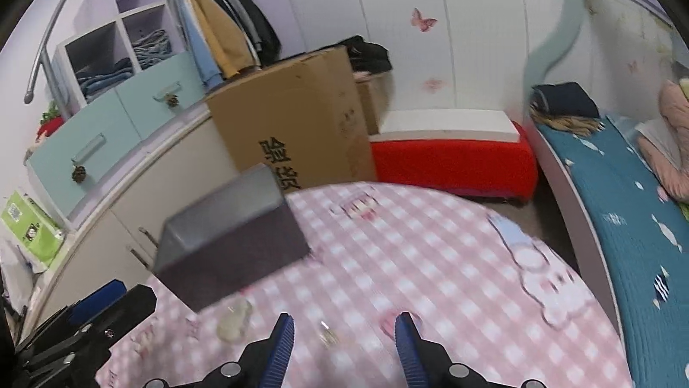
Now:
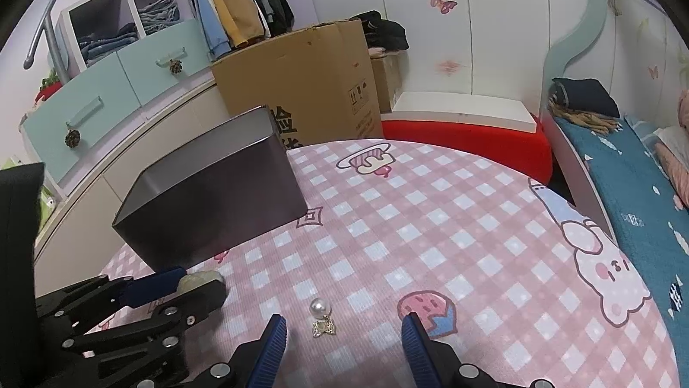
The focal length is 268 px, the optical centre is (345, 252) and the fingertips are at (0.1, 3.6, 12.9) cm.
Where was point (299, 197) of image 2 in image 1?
[302, 241]
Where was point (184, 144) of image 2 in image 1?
[200, 199]
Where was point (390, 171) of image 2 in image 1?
[374, 214]
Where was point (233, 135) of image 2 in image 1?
[244, 193]
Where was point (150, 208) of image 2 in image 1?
[183, 259]
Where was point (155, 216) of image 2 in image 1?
[187, 264]
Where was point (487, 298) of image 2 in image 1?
[445, 313]
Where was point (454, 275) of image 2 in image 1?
[421, 297]
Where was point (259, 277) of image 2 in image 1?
[277, 305]
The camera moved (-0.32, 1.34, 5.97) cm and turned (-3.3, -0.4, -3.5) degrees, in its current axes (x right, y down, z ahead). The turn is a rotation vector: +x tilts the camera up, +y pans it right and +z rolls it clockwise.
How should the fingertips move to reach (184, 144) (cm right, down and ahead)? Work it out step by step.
In image 1: (200, 199)
Lens distortion: too large to triangulate
Estimated depth ≈ 20.2 cm
Right of the camera ≈ -15.1 cm
Down from the camera ≈ -10.1 cm
From the fingertips = (right, down, depth) - fingertips = (-15.1, -10.1, 20.2) - (0.1, 3.6, 12.9) = (-15.2, -13.7, 7.3) cm
Between the fingers? no
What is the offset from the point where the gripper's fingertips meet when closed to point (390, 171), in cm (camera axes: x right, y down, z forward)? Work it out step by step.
In image 1: (374, 214)
Lens distortion: too large to triangulate
Estimated depth ≈ 21.3 cm
Right of the camera ≈ 3.7 cm
Down from the camera ≈ -6.7 cm
From the fingertips = (right, down, depth) - fingertips = (3.7, -6.7, 21.3) - (0.1, 3.6, 12.9) = (3.6, -10.3, 8.4) cm
Between the fingers? no
